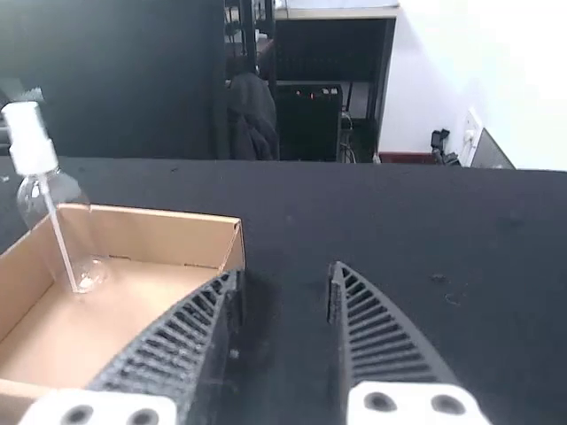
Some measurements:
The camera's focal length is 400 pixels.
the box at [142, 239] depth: 0.30 metres
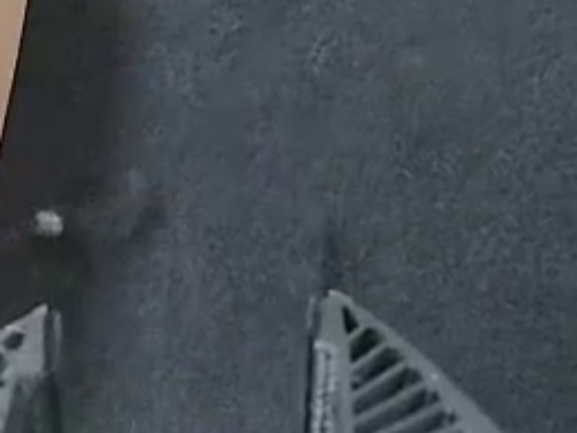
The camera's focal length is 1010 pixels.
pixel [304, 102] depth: 0.27 metres
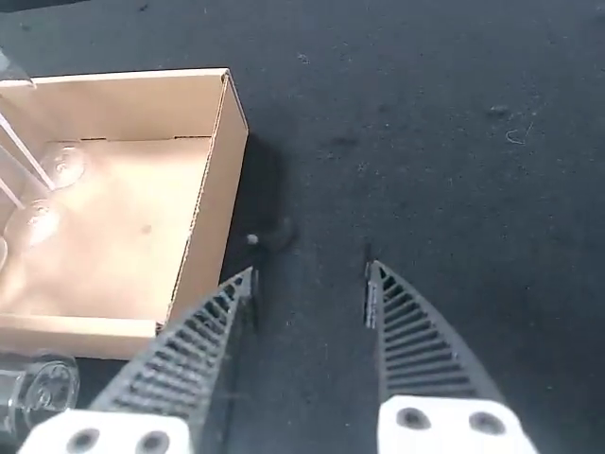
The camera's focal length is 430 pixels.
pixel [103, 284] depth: 0.26 metres
